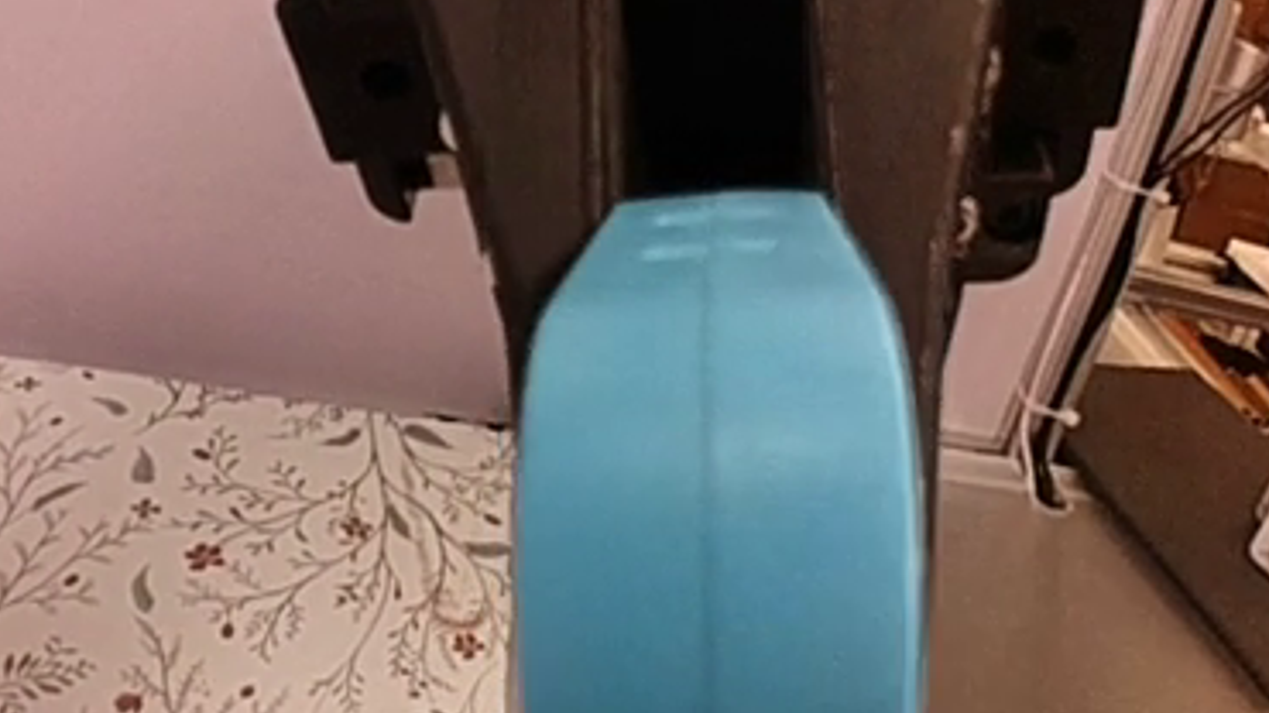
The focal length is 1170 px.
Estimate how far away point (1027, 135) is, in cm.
13.2
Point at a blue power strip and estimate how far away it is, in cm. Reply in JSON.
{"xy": [721, 474], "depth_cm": 4.6}
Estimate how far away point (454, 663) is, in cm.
49.6
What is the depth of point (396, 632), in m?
0.505
